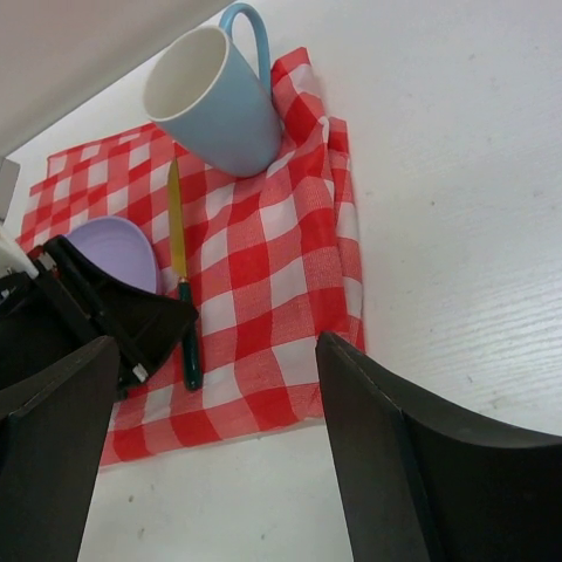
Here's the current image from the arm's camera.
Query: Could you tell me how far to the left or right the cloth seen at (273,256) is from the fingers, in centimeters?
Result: The lateral offset of the cloth seen at (273,256) from the gripper fingertips is 3.5 cm to the right.
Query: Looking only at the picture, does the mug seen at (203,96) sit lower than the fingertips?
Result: No.
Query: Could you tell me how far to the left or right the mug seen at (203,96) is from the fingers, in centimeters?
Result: The lateral offset of the mug seen at (203,96) from the gripper fingertips is 1.4 cm to the left.
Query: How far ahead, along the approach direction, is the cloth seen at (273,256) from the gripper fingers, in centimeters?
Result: The approach depth from the fingertips to the cloth seen at (273,256) is about 15.1 cm.
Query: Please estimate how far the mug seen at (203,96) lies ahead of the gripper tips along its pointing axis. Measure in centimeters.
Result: The axial distance from the jaws to the mug seen at (203,96) is 21.5 cm.
